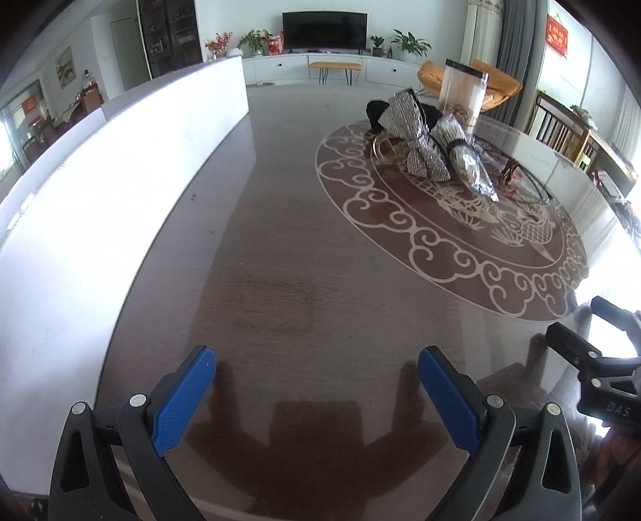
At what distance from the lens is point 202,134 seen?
210mm

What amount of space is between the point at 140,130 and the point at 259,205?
0.379 ft

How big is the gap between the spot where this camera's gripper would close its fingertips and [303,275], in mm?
41

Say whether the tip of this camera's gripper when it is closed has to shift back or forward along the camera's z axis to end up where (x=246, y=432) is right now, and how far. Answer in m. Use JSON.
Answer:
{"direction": "back", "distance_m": 0.030}

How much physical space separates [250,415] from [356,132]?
0.991 feet

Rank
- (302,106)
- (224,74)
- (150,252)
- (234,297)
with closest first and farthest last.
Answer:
1. (234,297)
2. (150,252)
3. (224,74)
4. (302,106)

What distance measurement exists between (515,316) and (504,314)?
1.2 centimetres

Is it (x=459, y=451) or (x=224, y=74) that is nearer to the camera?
(x=459, y=451)

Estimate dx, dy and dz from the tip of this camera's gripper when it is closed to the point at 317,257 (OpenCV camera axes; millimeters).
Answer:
(2, -48, 26)

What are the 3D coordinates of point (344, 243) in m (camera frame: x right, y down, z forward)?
(0.020, -0.023, 0.163)

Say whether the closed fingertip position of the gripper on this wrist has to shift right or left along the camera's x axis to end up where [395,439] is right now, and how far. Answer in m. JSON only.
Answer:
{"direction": "right", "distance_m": 0.040}

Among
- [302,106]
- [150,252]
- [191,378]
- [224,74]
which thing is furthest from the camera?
[302,106]

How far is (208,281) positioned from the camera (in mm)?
148

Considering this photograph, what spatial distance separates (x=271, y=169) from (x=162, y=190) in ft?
0.335

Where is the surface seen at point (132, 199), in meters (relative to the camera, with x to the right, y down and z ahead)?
(-0.130, -0.056, 0.134)

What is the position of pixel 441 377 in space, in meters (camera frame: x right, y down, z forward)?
(0.051, 0.040, 0.085)

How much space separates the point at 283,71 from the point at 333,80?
56.1cm

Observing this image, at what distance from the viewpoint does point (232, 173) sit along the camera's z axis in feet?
0.702

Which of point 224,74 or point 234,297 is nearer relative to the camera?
point 234,297

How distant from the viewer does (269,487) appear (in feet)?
0.277

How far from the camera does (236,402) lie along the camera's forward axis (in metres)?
0.108

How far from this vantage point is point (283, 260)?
155mm

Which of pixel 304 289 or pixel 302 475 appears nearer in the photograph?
pixel 302 475

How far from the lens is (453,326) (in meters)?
0.129

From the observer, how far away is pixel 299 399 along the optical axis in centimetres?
11.0

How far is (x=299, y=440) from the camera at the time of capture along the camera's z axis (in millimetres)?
99

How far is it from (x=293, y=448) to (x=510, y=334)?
149 millimetres
